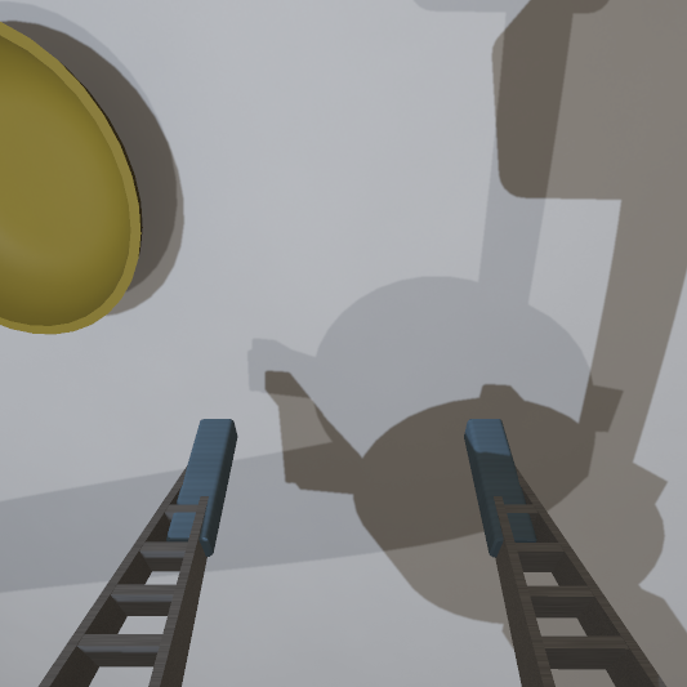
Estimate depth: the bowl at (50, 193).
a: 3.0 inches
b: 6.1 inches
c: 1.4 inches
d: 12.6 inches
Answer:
b
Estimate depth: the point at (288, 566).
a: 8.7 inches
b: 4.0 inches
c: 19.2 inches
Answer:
a
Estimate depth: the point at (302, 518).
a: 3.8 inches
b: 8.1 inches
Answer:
b
